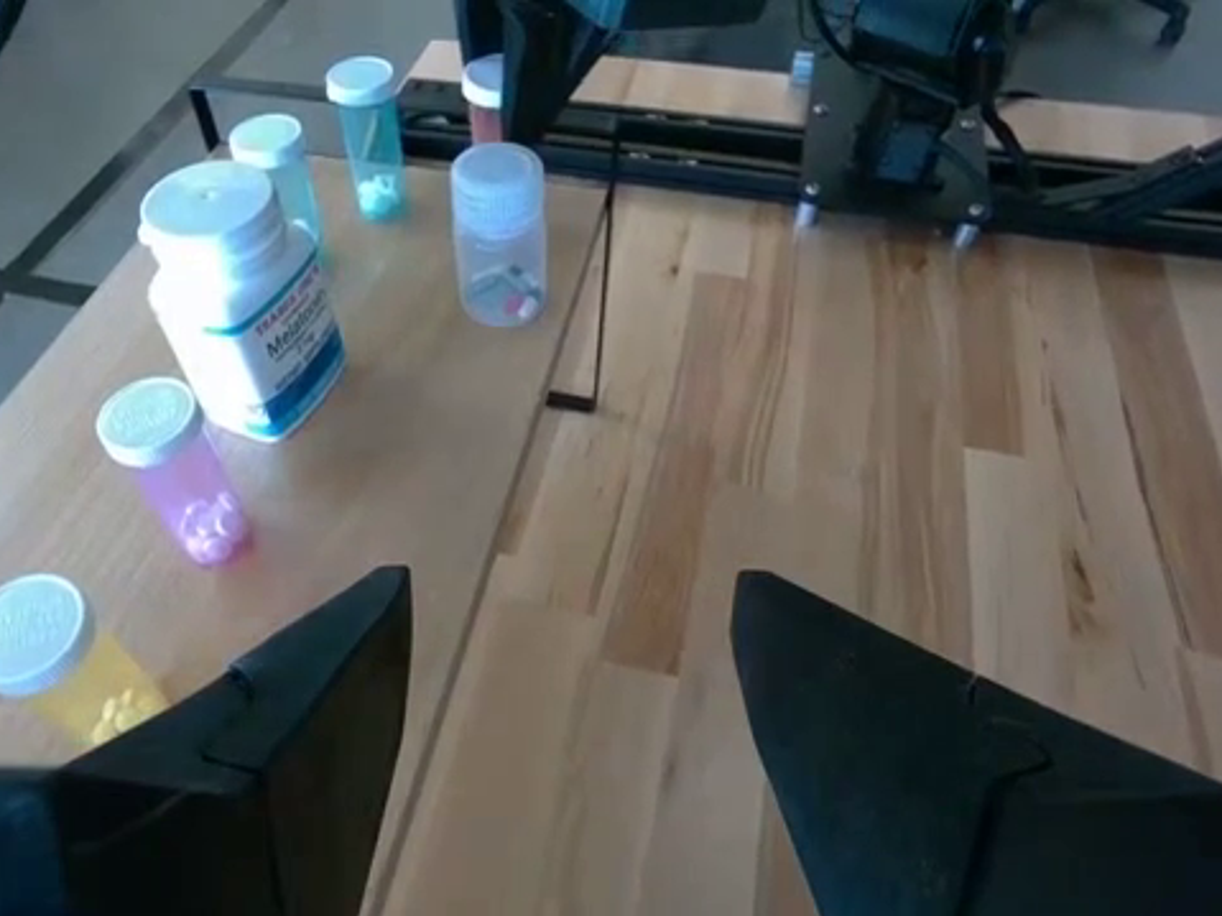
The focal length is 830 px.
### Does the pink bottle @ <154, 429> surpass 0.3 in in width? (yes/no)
Yes

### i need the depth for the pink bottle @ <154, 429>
Roughly 8.5 in from the viewpoint.

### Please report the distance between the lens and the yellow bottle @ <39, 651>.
7.0 in, roughly.

